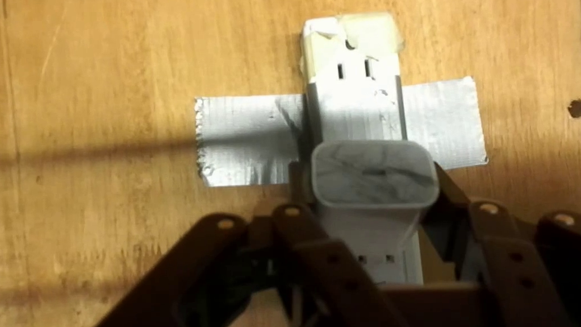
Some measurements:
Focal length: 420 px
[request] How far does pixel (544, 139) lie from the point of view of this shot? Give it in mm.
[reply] 230 mm
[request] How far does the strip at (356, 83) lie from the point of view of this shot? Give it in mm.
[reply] 203 mm
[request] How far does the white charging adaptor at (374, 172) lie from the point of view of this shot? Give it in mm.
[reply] 138 mm
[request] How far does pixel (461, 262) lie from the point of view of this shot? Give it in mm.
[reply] 130 mm
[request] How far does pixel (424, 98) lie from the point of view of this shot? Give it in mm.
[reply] 232 mm
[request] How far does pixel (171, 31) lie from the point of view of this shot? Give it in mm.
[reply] 235 mm
